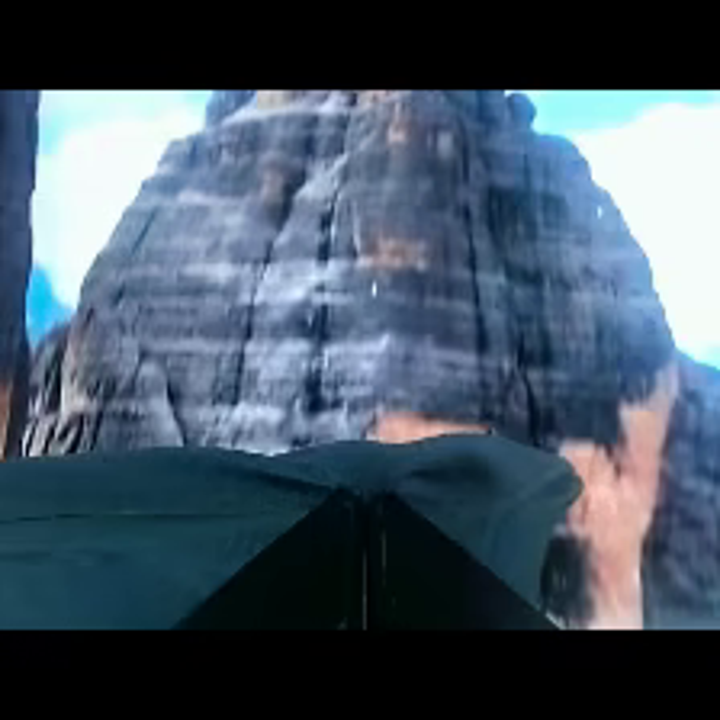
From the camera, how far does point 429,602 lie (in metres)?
0.11

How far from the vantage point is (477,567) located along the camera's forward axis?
4.64 inches

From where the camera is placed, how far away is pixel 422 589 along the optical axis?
11.1 cm

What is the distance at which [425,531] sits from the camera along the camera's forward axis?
0.440 feet

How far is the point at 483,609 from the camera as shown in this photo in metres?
0.10

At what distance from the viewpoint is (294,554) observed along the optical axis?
12.2cm

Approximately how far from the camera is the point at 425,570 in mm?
117

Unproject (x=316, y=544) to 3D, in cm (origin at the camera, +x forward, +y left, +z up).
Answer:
(12.7, -0.1, -2.5)

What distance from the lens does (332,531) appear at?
13.5 centimetres

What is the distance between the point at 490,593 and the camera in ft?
0.35
